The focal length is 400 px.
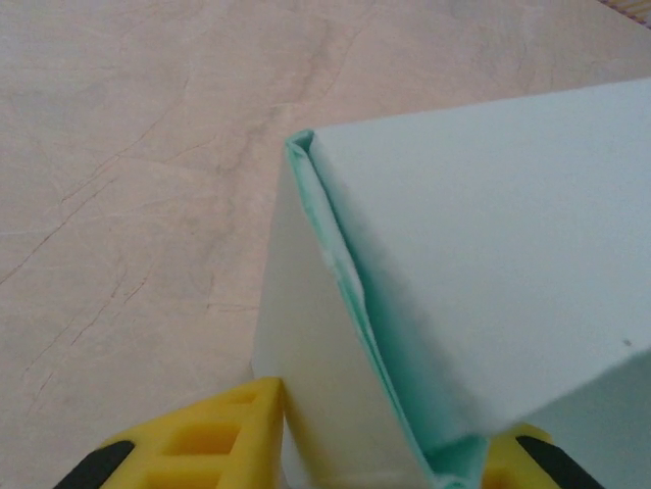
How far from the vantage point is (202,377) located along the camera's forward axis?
125 millimetres

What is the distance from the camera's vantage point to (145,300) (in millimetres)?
133

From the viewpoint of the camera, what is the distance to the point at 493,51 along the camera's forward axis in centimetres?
30.1

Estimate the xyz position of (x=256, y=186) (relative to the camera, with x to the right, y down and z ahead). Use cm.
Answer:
(-3.0, -2.5, 17.2)

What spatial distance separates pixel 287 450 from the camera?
0.102m

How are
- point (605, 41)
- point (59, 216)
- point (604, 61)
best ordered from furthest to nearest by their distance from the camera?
point (605, 41) > point (604, 61) > point (59, 216)

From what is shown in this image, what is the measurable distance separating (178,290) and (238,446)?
0.087 meters

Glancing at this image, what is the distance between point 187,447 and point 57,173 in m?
0.128

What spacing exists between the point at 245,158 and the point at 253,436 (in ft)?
0.447

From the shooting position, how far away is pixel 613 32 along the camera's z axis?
1.284 ft

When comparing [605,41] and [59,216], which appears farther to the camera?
[605,41]

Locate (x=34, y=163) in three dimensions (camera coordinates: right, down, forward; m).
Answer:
(-0.111, -0.031, 0.150)

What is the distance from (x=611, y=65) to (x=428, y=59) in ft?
0.643

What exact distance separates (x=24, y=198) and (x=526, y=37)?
36.8 centimetres

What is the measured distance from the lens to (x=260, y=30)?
0.236 m

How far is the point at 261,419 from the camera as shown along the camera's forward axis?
7.0 centimetres

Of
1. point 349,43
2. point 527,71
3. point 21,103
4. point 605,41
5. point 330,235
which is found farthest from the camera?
point 605,41

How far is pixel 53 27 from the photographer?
0.630 ft

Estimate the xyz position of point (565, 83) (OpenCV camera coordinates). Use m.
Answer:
(0.182, -0.122, 0.304)

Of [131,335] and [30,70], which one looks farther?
[30,70]

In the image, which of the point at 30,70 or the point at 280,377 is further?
the point at 30,70

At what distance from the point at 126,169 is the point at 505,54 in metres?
0.284

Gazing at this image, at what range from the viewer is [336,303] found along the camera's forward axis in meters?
0.056
